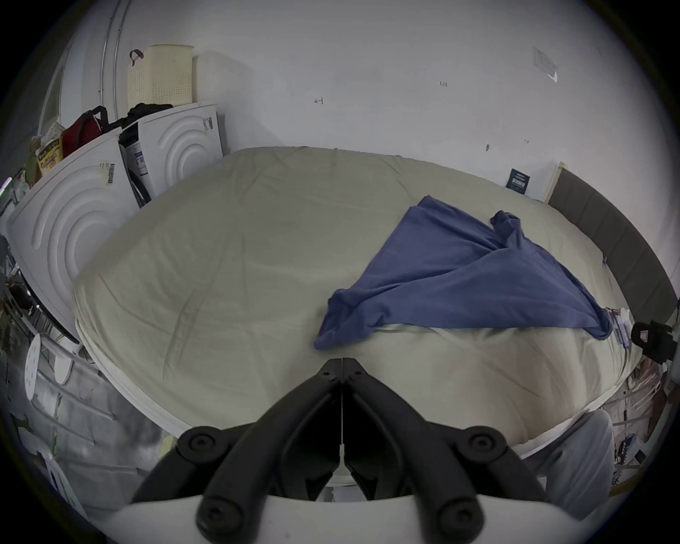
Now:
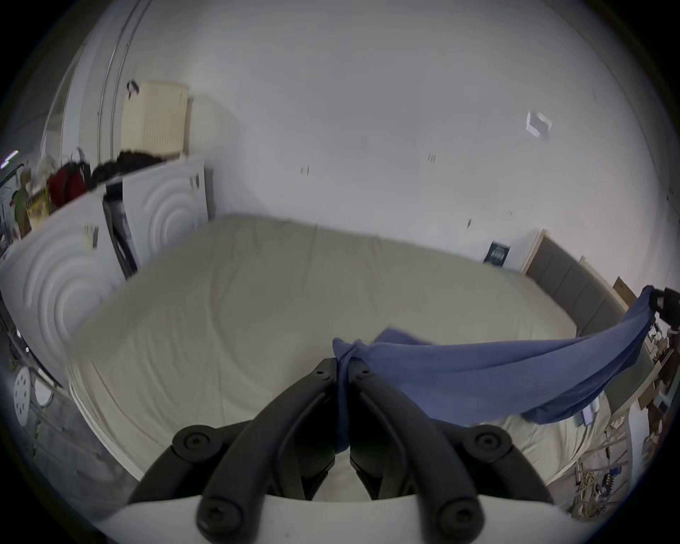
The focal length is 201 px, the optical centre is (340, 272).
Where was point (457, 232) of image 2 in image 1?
[476, 155]
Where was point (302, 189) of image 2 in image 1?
[319, 116]
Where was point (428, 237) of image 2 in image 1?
[448, 158]
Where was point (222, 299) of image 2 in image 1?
[244, 199]
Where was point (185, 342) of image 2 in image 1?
[202, 232]
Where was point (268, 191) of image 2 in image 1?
[284, 123]
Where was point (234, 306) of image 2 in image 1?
[258, 201]
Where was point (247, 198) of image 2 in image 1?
[261, 133]
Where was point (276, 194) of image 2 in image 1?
[292, 125]
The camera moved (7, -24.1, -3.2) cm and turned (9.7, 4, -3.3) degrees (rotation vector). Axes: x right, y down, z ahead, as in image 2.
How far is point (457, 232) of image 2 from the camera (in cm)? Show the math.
Match in image 1: (476, 155)
Lens distortion: too large to triangulate
Depth ≈ 105.3 cm
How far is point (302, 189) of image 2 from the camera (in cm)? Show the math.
Match in image 1: (319, 116)
Lens distortion: too large to triangulate
Depth ≈ 104.4 cm
